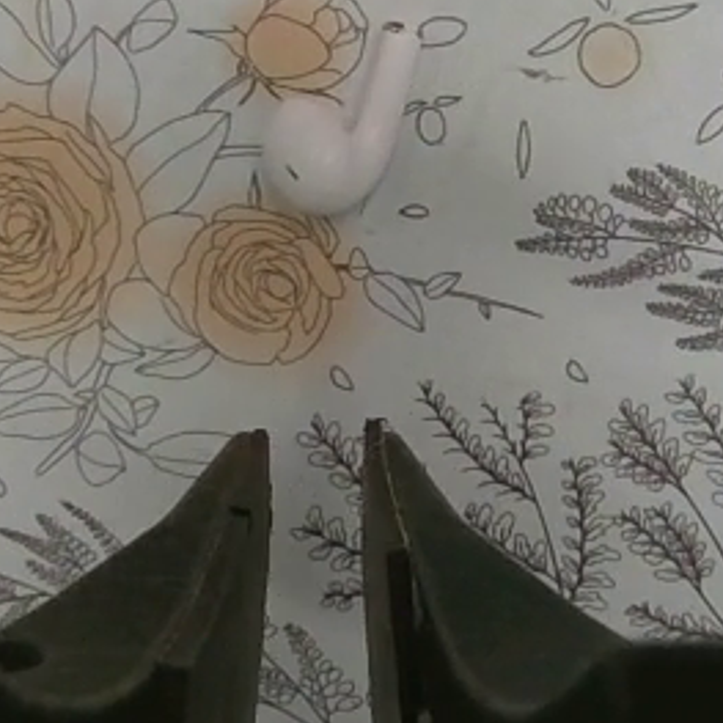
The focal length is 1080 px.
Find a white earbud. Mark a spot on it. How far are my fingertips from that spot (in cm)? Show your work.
Where the fingertips would meet: at (315, 459), depth ≈ 14.9 cm
White earbud: at (328, 149), depth ≈ 16.8 cm
Ahead = object depth - fingertip depth = 16.8 - 14.9 = 1.9 cm
Right of the fingertips ≈ 0.2 cm
Down from the fingertips ≈ -4.6 cm
Straight-line distance = √(ahead² + right² + down²) = √(1.9² + 0.2² + (-4.6)²) = 5.0 cm
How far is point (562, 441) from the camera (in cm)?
17.3
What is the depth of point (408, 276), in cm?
17.2
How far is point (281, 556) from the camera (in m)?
0.185
